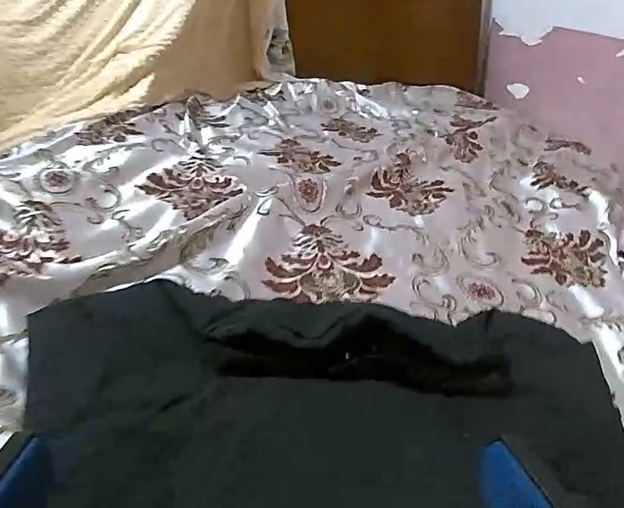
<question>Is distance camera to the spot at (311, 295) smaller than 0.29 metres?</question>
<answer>no</answer>
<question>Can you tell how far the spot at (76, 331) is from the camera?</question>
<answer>37.5 centimetres</answer>
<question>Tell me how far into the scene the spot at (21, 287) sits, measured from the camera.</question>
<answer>44.2 centimetres</answer>
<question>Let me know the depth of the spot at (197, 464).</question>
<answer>28.0 centimetres</answer>
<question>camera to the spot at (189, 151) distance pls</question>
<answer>89.2 centimetres</answer>
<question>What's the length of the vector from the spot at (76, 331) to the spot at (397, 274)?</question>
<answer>38.8 centimetres</answer>
